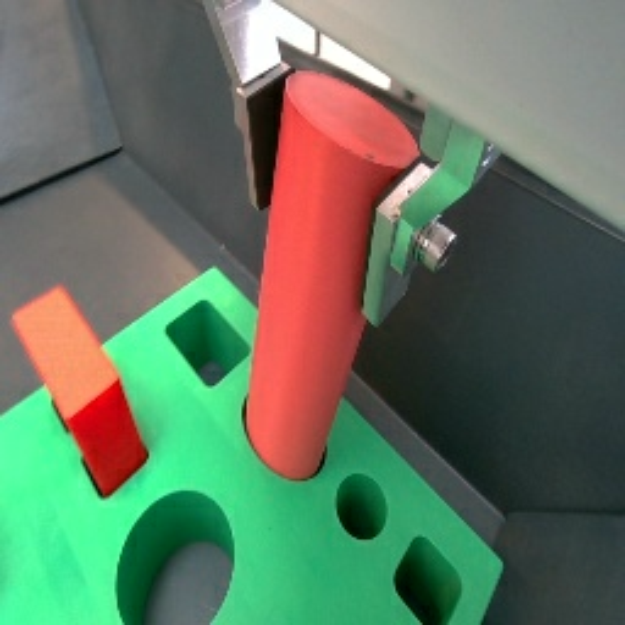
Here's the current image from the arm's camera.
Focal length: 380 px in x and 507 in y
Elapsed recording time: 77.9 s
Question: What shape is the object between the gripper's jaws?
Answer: It is a long cylinder.

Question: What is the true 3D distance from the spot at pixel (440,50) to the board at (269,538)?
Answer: 17.3 centimeters

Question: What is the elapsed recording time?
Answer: 77.9 s

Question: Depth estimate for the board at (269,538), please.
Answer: 18.7 centimeters

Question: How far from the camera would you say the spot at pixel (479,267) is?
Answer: 22.6 centimeters

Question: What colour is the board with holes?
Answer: Bright green

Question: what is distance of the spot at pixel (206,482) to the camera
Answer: 19.9 centimeters

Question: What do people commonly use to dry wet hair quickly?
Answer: A hair dryer

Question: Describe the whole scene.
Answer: A gripper holds a red cylinder whose lower end is in a round hole of a green board. A red rectangular block stands in another hole, and several other holes are empty. Dark grey surfaces surround the board.

